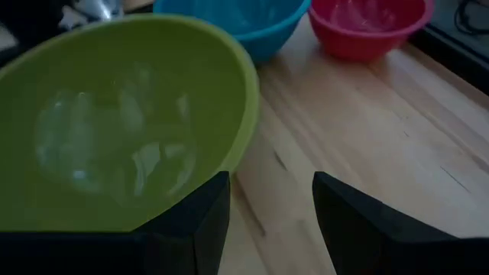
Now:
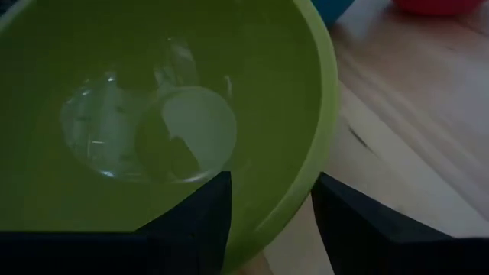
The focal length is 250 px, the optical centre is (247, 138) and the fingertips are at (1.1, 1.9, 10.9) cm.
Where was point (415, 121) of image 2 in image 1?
[323, 147]
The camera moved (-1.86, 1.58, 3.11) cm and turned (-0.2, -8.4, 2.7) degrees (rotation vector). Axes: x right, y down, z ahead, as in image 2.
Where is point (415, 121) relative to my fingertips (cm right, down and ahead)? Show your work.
Same point in image 1: (323, 147)
Lens distortion: small
Without the rotation = (323, 147) rotated by (0.2, 8.4, -2.7) degrees = (366, 142)
Disparity in x = 366 - 415 = -49 px
Pixels from centre = 366 - 247 = 119 px
Depth = (focal length * move right - pixels from centre * move ahead) / disparity = (250 * (-1.86) - 119 * 3.11) / (-49) = (-465 - 370.09) / (-49) = -835.09 / (-49) = 17.0 cm
Right of the camera ≈ 11.6 cm
Down from the camera ≈ -1.2 cm
Offset = (right, down, depth) - fingertips = (11.6, -1.2, 17.0) - (1.1, 1.9, 10.9) = (10.5, -3.1, 6.1) cm
If I closed now, would that point be between the fingertips? no
